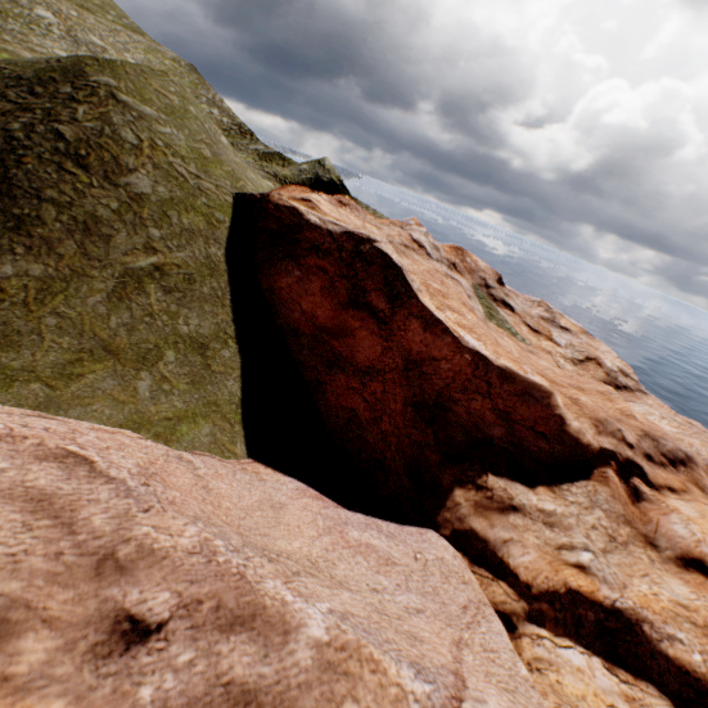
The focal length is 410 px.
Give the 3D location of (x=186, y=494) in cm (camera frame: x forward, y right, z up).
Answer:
(1363, -562, -470)

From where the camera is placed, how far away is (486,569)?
17.9 m

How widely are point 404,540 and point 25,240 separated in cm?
1976

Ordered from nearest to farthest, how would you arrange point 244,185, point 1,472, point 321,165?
point 1,472 < point 244,185 < point 321,165

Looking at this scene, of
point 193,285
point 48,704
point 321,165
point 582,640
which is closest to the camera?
point 48,704

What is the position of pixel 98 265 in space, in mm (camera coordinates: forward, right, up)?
(17680, -11152, 3867)

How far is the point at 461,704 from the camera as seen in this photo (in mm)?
9837

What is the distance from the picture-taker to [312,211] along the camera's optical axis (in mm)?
24351

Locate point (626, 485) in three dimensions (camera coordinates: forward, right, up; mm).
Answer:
(23272, 15188, -7316)

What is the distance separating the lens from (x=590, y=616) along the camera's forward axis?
1659 centimetres

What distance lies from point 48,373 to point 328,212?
57.7 feet

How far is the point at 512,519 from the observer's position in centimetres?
1915

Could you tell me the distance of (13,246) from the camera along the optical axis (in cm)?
1620

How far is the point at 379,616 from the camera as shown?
11.7 meters

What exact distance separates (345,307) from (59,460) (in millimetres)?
14190

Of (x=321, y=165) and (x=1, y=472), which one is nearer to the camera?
(x=1, y=472)

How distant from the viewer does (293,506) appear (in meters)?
16.0

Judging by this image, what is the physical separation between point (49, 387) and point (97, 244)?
698 centimetres

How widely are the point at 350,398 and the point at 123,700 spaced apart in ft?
48.1

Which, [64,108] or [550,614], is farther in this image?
[64,108]

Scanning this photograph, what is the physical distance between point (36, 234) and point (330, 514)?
16714mm

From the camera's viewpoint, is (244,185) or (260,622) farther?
(244,185)

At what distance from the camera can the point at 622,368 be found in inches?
1507
